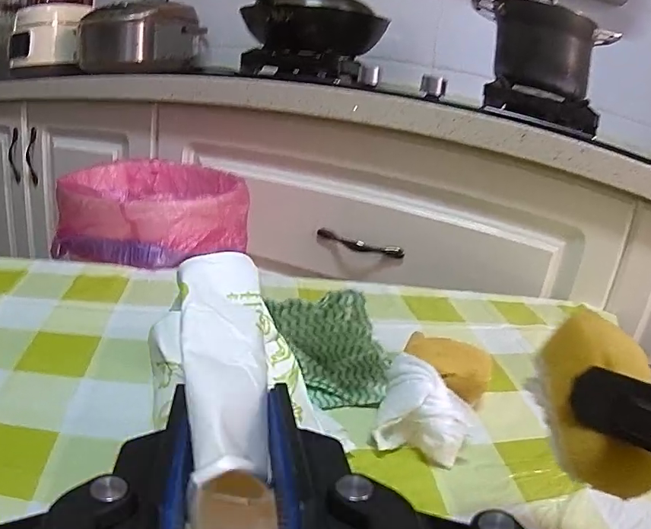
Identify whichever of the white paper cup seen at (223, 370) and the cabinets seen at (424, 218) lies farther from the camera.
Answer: cabinets
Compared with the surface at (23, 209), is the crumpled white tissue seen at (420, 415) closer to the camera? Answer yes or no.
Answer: yes
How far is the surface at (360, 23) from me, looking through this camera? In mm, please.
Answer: 794
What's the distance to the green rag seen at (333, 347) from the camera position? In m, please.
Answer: 0.289
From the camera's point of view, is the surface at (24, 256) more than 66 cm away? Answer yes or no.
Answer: yes
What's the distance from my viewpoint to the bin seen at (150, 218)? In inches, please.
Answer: 17.9
